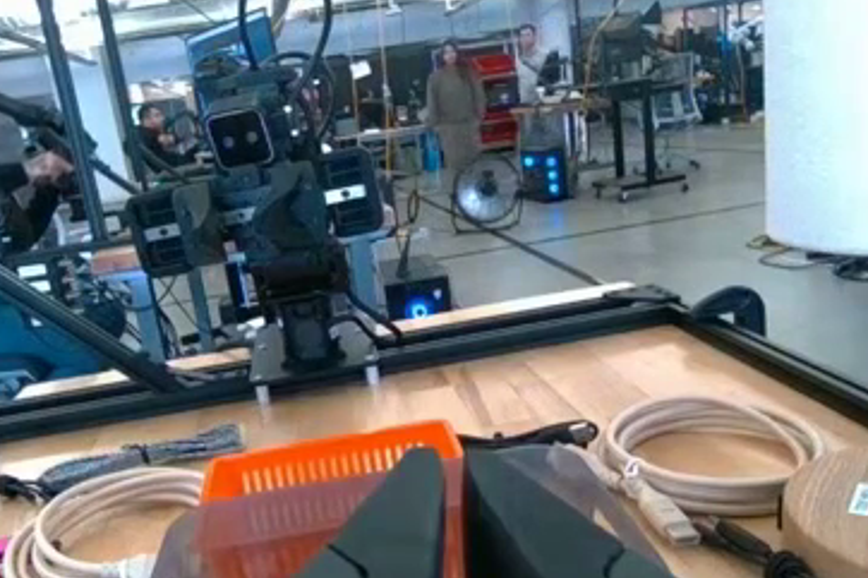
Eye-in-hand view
How far ahead along the tool axis is the orange basket near (267, 524) from the TCP? A rough figure will do. approx. 9 inches
I need to line up with the orange basket near (267, 524). How far sideways? A rough figure will do. 3 inches to the left
wrist camera vertical offset from the gripper axis to the orange basket near (267, 524)
A rough figure will do. 6 inches down
